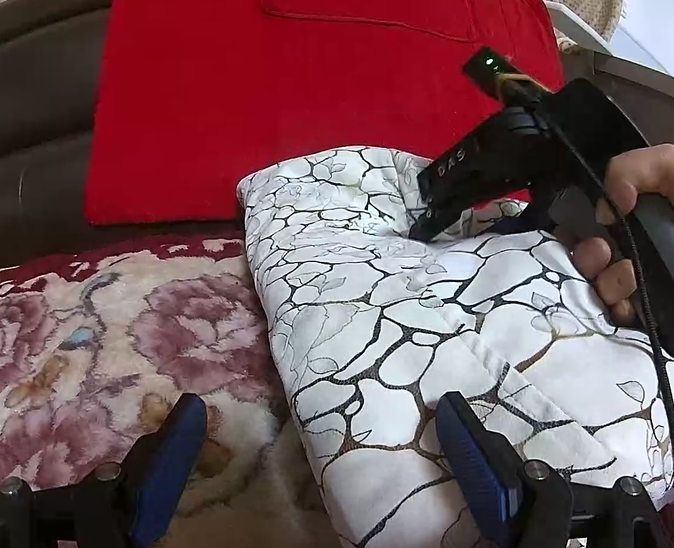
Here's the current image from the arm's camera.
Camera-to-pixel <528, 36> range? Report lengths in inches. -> 21.9 in.
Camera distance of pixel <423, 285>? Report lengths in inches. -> 6.5 in.
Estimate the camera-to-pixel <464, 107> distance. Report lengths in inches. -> 19.9 in.
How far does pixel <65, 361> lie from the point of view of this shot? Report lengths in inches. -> 7.5 in.
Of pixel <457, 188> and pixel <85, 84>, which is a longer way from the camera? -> Pixel <85, 84>.
